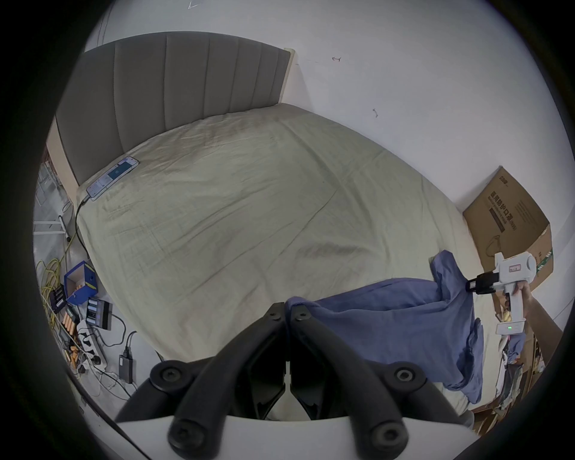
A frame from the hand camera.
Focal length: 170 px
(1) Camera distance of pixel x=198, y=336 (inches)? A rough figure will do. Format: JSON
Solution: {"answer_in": 6}
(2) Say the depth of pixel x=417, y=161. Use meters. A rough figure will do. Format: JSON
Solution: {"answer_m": 0.79}
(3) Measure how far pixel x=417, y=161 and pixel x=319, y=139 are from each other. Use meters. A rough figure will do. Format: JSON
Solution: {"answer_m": 0.72}
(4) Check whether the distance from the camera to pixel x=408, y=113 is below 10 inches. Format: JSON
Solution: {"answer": false}
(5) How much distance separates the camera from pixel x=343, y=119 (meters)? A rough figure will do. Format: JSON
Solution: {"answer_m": 0.86}
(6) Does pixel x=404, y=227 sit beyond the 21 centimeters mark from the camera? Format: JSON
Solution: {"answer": true}
